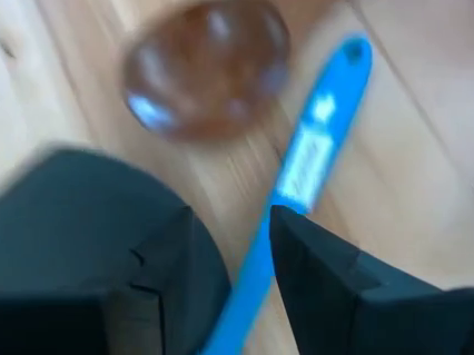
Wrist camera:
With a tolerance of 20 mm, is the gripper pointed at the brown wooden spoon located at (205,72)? No
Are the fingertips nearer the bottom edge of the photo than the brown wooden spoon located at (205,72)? Yes
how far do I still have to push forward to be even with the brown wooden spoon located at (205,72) 1.3 in
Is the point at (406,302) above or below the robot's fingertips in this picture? Below
